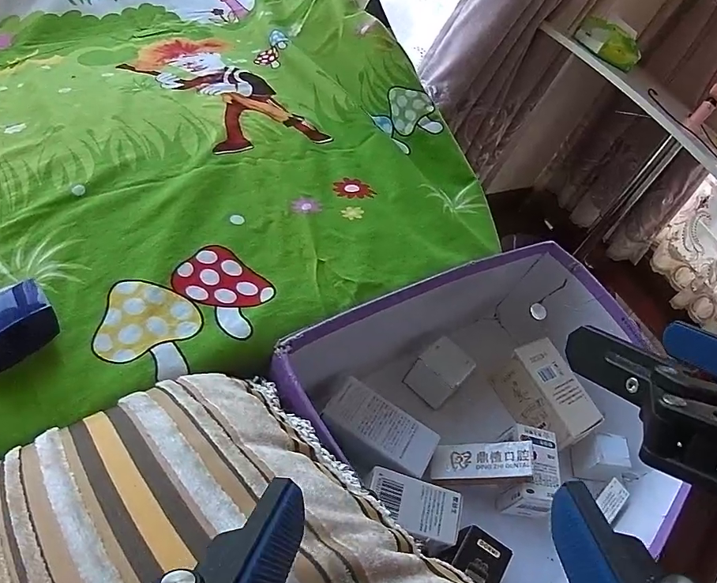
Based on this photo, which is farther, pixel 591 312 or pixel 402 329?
pixel 591 312

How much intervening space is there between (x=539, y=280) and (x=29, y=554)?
454mm

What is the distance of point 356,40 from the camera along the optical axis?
1.551 ft

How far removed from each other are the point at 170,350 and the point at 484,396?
28.8 cm

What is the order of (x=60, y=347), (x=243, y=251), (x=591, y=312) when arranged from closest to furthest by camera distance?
1. (x=60, y=347)
2. (x=243, y=251)
3. (x=591, y=312)

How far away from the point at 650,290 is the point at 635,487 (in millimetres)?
1474

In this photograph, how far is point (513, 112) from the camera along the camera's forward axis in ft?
3.89

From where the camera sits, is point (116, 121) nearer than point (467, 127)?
Yes

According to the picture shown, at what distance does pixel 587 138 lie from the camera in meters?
1.52

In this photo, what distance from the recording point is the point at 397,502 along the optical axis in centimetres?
29.5

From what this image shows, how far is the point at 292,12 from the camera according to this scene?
1.744ft

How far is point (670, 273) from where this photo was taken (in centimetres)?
152.0

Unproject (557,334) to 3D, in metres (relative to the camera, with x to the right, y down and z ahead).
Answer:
(0.197, 0.040, 0.455)

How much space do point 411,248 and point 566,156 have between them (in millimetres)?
1483

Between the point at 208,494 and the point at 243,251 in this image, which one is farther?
the point at 243,251

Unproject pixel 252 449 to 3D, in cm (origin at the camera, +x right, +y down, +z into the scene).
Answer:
(-4.1, 5.8, 17.3)

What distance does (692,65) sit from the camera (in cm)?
114.1

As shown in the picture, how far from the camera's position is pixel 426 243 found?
37.4 cm

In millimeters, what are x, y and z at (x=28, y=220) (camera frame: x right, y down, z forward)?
(-221, -55, 269)

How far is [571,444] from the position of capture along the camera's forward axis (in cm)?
38.1

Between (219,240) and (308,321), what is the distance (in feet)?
0.28

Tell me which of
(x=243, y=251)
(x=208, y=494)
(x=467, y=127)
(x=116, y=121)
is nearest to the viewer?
(x=208, y=494)

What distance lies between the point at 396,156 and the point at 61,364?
322 mm
